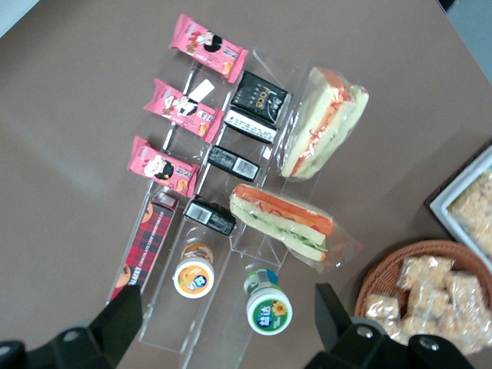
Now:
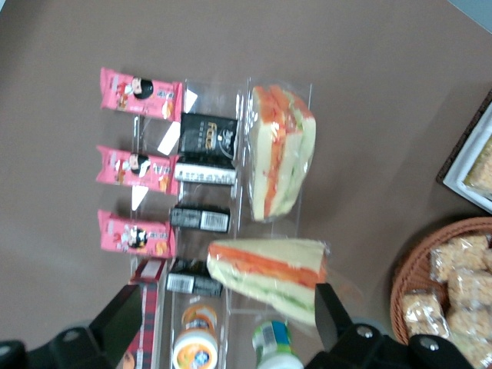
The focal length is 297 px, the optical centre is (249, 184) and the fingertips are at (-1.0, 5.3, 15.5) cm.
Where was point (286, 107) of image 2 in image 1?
[343, 84]
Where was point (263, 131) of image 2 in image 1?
[327, 91]
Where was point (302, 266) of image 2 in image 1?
[318, 214]
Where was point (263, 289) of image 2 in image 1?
[278, 229]
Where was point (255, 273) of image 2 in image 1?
[275, 214]
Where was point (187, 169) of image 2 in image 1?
[238, 116]
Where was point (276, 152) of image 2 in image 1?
[329, 113]
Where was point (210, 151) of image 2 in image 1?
[258, 109]
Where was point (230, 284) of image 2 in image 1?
[247, 221]
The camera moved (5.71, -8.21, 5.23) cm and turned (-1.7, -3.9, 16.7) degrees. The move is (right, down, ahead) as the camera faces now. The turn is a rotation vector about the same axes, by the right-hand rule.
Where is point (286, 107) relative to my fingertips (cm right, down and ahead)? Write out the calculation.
Match in image 1: (343, 84)
Lens distortion: small
With the camera's turn undone = (343, 84) rotated by (1.7, 3.9, -16.7) degrees = (331, 45)
Parallax in y = 45 − 107 = -62 px
Pixels from centre = 45 − 184 = -139 px
Depth = (focal length × move down − pixels from centre × move ahead) / parallax = (297 × (-8.21) − (-139) × 5.23) / (-62) = (-2438.37 − (-726.97)) / (-62) = -1711.4 / (-62) = 27.6 cm
Right of the camera = (x − centre x) × depth / focal length = (286 − 249) × 27.6 / 297 = 3.4 cm
Down from the camera = (y − centre y) × depth / focal length = (107 − 184) × 27.6 / 297 = -7.2 cm
Offset = (right, down, depth) − fingertips = (3.4, -7.2, 27.6) − (-1.0, 5.3, 15.5) = (4.4, -12.5, 12.1) cm
Between the fingers? no
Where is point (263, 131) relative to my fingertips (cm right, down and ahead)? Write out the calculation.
Match in image 1: (327, 91)
Lens distortion: small
With the camera's turn undone = (327, 91) rotated by (1.7, 3.9, -16.7) degrees = (317, 58)
Parallax in y = 58 − 131 = -73 px
Pixels from centre = 58 − 184 = -126 px
Depth = (focal length × move down − pixels from centre × move ahead) / parallax = (297 × (-8.21) − (-126) × 5.23) / (-73) = (-2438.37 − (-658.98)) / (-73) = -1779.39 / (-73) = 24.4 cm
Right of the camera = (x − centre x) × depth / focal length = (263 − 249) × 24.4 / 297 = 1.2 cm
Down from the camera = (y − centre y) × depth / focal length = (131 − 184) × 24.4 / 297 = -4.4 cm
Offset = (right, down, depth) − fingertips = (1.2, -4.4, 24.4) − (-1.0, 5.3, 15.5) = (2.2, -9.7, 8.9) cm
Between the fingers? no
